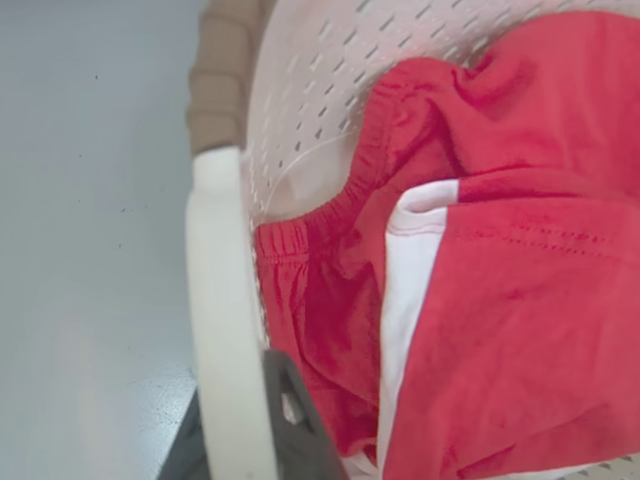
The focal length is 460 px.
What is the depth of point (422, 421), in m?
0.168
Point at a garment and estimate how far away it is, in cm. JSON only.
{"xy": [523, 292], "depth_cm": 14.9}
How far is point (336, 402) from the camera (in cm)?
19.7
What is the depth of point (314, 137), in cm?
18.6
